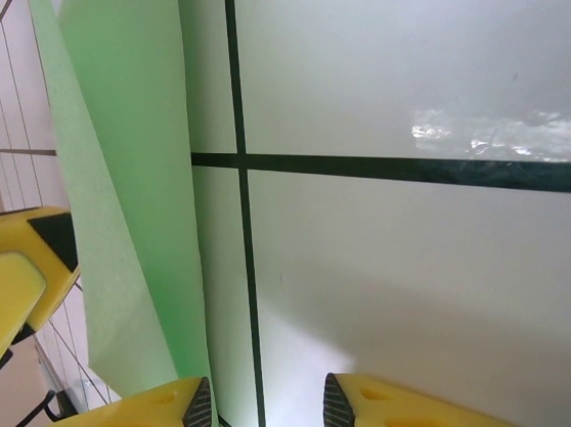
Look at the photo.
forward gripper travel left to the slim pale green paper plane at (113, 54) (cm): 4.8
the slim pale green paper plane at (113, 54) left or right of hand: left
